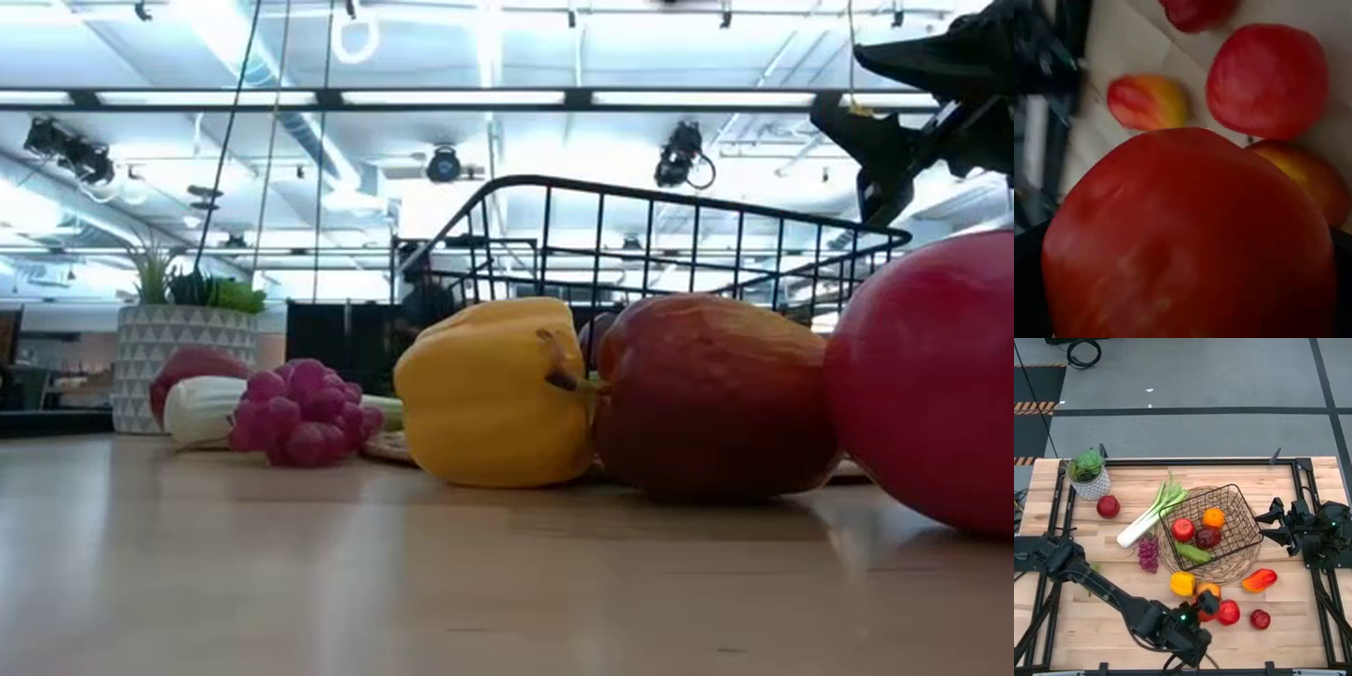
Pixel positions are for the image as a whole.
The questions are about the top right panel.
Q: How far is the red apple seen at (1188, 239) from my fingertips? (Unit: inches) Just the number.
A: 2
